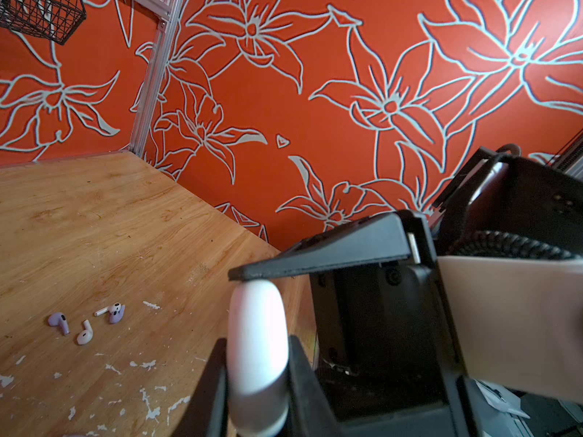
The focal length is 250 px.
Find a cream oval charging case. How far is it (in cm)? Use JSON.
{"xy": [258, 333], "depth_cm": 7.5}
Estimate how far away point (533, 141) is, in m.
0.549
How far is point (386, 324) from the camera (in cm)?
12.3
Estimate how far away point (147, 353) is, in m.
0.343
